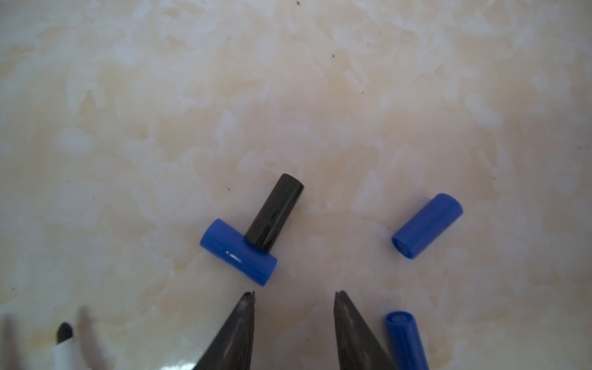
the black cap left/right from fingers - Left 0.7 centimetres
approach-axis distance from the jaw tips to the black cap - 2.0 centimetres
